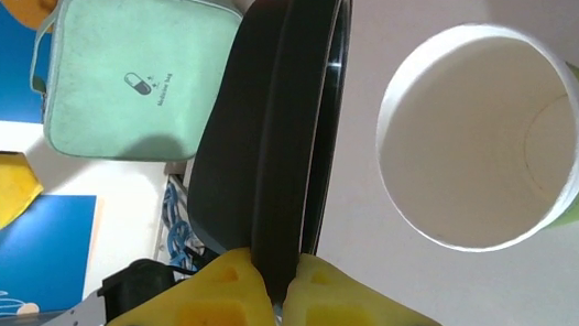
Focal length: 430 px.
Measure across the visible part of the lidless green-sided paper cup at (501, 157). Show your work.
Actual size ~ 7.9 cm
Endpoints: (501, 26), (501, 248)
Apparent size = 248 - 26 = 222 px
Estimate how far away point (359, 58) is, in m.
0.386
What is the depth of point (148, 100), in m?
0.578
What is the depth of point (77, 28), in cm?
48.8
